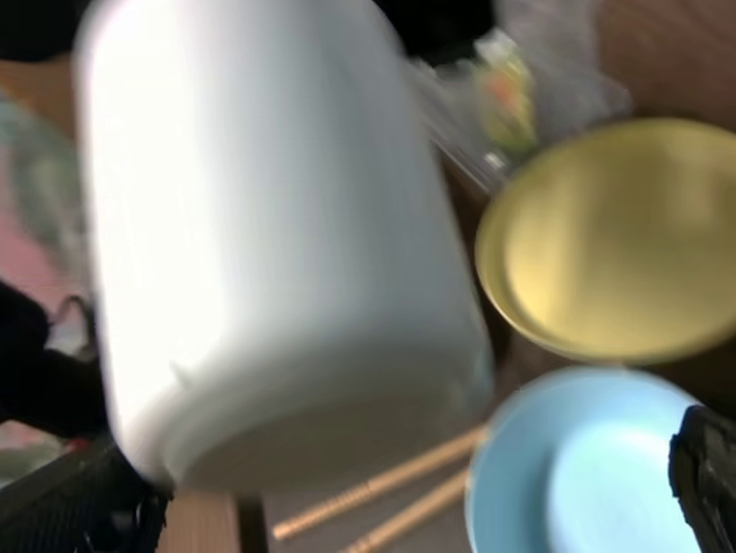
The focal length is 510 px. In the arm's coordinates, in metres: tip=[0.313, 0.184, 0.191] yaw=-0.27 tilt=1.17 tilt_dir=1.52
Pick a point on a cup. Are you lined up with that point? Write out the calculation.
Cup: at (265, 224)
Going straight down, the gripper lands at: (413, 455)
Gap right in the picture: about -0.001 m
Gap up in the picture: about 0.018 m
Picture right, in the arm's axes = (cos(yaw), sin(yaw)) = (cos(-0.27), sin(-0.27)) = (0.964, -0.267)
Picture up, in the arm's axes = (-sin(yaw), cos(yaw)) = (0.267, 0.964)
Move = gap right * picture right + gap up * picture up = -0.001 * (0.964, -0.267) + 0.018 * (0.267, 0.964) = (0.004, 0.018) m
New position = tip + move = (0.313, 0.184) + (0.004, 0.018) = (0.317, 0.202) m
Distance to move = sqrt(0.004^2 + 0.018^2) = 0.018 m
Lined up (within 0.02 m)? 0.018 < 0.02, so yes
